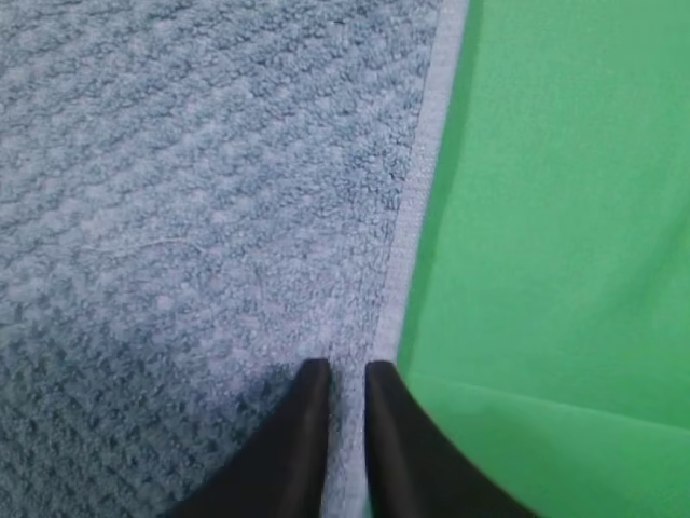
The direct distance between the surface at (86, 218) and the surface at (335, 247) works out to 57 mm.
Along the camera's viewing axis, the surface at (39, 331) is 153 mm out.
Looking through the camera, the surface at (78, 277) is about 151 mm away.
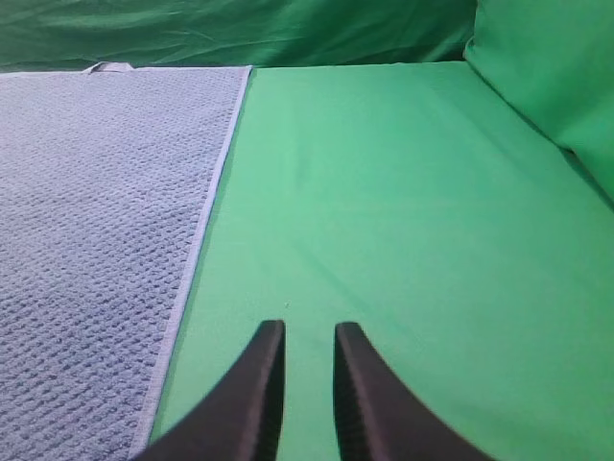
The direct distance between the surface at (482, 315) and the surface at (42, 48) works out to 714 mm.
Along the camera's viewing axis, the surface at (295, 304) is 342 mm out.
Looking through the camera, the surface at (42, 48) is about 793 mm away.
